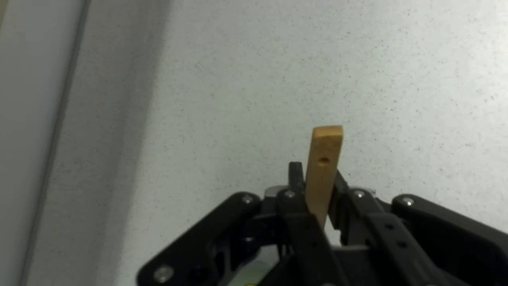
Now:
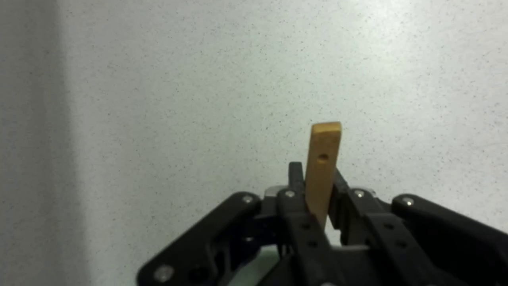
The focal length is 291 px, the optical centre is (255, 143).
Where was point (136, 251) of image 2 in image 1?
[162, 241]
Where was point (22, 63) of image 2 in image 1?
[125, 38]
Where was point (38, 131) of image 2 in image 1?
[119, 102]
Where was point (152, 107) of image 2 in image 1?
[219, 113]
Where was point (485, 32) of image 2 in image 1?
out of view
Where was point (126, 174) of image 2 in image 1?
[176, 167]
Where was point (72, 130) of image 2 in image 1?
[146, 109]
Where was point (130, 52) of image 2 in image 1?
[217, 53]
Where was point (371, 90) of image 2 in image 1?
[459, 180]
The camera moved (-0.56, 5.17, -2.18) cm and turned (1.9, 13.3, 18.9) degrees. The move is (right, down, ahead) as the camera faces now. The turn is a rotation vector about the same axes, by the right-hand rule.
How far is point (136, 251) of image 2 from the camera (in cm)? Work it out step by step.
Match in image 1: (162, 241)
Lens distortion: small
Corrected for the turn = (162, 241) rotated by (-1.9, -13.3, -18.9) degrees = (124, 301)
Disparity in y = 301 − 251 = 50 px
Pixels from centre = 301 − 143 = 158 px
Depth = (focal length × move down − pixels from centre × move ahead) / disparity = (291 × 5.17 − 158 × (-2.18)) / 50 = (1504.47 − (-344.44)) / 50 = 1848.91 / 50 = 37.0 cm
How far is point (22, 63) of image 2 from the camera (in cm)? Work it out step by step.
Match in image 1: (125, 38)
Lens distortion: small
Corrected for the turn = (125, 38) rotated by (-1.9, -13.3, -18.9) degrees = (4, 100)
Disparity in y = 100 − 63 = 37 px
Pixels from centre = 100 − 143 = -43 px
Depth = (focal length × move down − pixels from centre × move ahead) / disparity = (291 × 5.17 − (-43) × (-2.18)) / 37 = (1504.47 − 93.74) / 37 = 1410.73 / 37 = 38.1 cm
